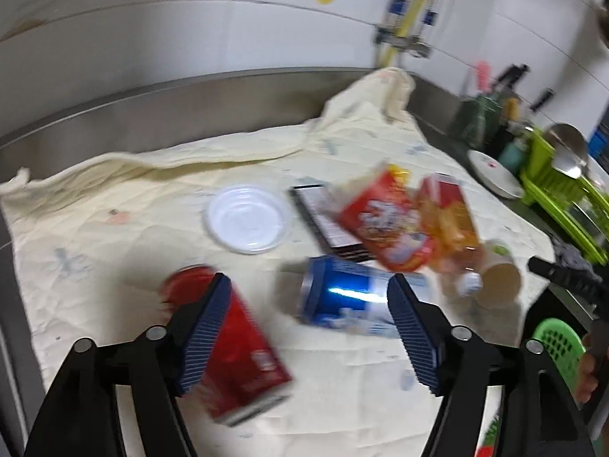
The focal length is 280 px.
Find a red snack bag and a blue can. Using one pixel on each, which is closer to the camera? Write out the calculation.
Red snack bag: pixel (382, 215), depth: about 26.7 cm
Blue can: pixel (342, 294), depth: about 20.0 cm
Compare the depths: 20.0 < 26.7
Answer: blue can
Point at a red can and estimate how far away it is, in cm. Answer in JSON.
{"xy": [245, 379], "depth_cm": 13.4}
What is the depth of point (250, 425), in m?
0.156
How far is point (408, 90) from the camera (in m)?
0.535
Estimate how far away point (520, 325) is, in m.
0.279
